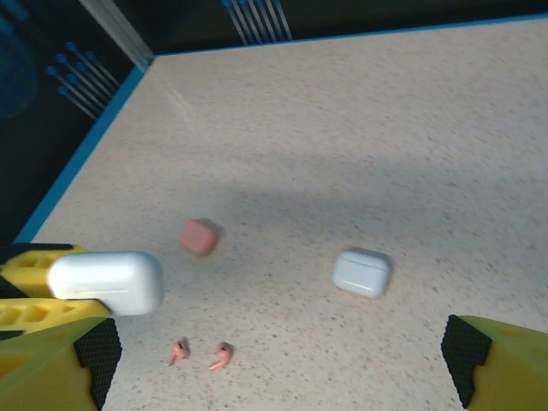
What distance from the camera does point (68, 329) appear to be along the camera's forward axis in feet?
0.269

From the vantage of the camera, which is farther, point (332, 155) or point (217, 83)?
point (217, 83)

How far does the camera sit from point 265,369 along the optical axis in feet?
1.210

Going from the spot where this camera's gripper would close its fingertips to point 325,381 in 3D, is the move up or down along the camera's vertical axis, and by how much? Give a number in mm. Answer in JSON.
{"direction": "down", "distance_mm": 142}

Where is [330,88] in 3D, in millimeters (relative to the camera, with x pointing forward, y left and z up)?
(547, -91, 197)

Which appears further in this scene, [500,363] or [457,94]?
[457,94]

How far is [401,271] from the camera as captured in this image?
0.366 metres

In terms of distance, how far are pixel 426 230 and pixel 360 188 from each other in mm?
99

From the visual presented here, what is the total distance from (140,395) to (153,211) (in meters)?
0.277

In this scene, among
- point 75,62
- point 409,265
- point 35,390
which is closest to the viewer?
point 35,390

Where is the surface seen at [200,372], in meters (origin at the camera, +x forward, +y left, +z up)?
(0.395, 0.088, -0.193)

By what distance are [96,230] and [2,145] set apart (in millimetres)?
285

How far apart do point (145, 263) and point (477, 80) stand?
48.1cm

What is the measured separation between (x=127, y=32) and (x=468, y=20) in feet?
2.442

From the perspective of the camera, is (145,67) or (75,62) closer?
(75,62)

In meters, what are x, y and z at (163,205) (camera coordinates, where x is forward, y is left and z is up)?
(0.563, 0.188, 0.005)

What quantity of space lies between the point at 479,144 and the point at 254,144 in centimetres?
32.0

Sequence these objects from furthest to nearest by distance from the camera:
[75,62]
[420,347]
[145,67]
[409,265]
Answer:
[145,67]
[75,62]
[409,265]
[420,347]

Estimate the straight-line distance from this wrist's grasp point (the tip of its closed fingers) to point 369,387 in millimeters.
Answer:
284

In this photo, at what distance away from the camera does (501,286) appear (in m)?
0.324

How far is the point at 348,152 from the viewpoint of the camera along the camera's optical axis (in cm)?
47.1

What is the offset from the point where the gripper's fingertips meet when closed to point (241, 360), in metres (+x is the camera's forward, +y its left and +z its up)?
(0.291, 0.040, -0.140)

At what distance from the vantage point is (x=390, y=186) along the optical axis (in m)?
0.421

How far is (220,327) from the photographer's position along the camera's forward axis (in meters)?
0.414

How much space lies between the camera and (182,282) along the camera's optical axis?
470 millimetres

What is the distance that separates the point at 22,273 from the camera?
0.638 feet

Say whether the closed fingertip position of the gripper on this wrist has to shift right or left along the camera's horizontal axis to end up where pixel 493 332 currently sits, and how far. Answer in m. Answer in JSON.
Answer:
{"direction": "right", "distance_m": 0.049}
